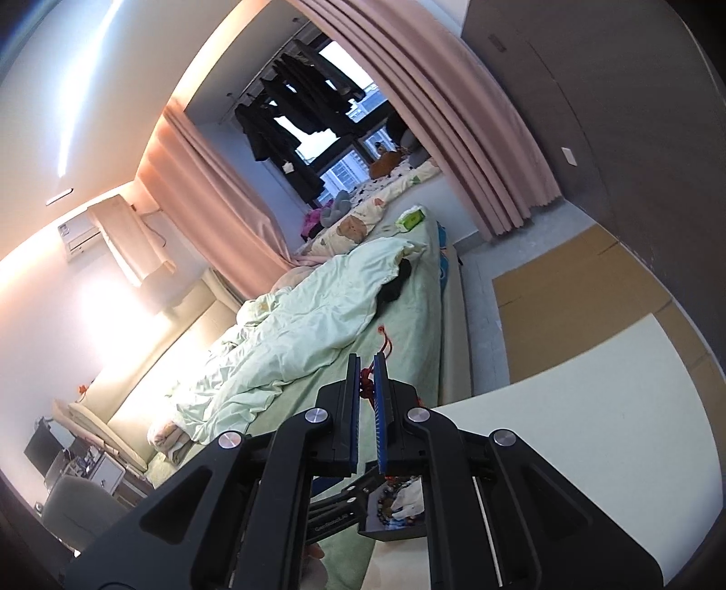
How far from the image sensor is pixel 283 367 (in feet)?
2.908

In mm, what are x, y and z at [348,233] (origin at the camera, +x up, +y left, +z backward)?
(414, 108, -1968)

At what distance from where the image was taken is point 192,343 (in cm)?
203.3

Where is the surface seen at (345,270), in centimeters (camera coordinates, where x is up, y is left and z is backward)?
(9.8, 8.6, -130.7)

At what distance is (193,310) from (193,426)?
142.2cm

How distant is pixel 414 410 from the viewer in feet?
0.270

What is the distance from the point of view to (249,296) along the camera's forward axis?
2.461m

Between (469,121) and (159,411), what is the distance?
2361 millimetres

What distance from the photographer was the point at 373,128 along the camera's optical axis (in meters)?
2.345

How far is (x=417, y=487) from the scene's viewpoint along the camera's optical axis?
29.3 cm

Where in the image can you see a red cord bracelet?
[366,386]

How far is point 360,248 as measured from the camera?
1224mm

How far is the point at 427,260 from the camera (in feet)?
3.468

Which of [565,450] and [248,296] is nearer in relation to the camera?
[565,450]

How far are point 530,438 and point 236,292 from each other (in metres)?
2.725

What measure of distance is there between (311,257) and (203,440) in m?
1.482

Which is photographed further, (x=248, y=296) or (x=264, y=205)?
(x=248, y=296)

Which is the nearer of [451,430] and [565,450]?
[451,430]
